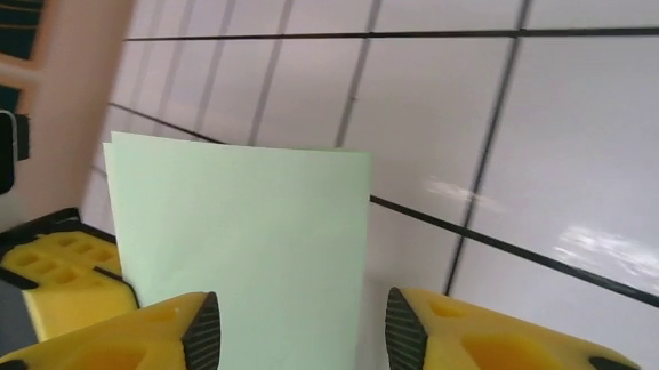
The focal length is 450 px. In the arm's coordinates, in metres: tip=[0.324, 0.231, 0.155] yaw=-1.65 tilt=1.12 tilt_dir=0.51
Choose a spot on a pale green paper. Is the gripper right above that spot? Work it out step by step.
Pale green paper: at (262, 227)
Where the gripper would land: (568, 316)
Offset right in the picture ~ -0.043 m
Offset up in the picture ~ 0.028 m
Picture right, in the arm's axes = (cos(yaw), sin(yaw)) = (cos(-1.65), sin(-1.65)) = (-0.079, -0.997)
Picture up, in the arm's axes = (-sin(yaw), cos(yaw)) = (0.997, -0.079)
Move = offset right * picture right + offset up * picture up = -0.043 * (-0.079, -0.997) + 0.028 * (0.997, -0.079) = (0.031, 0.041) m
Target = tip + move = (0.324, 0.231) + (0.031, 0.041) = (0.355, 0.272) m
Length of the move = sqrt(0.031**2 + 0.041**2) = 0.051 m
Lined up (within 0.02 m)? 0.051 >= 0.02, so no
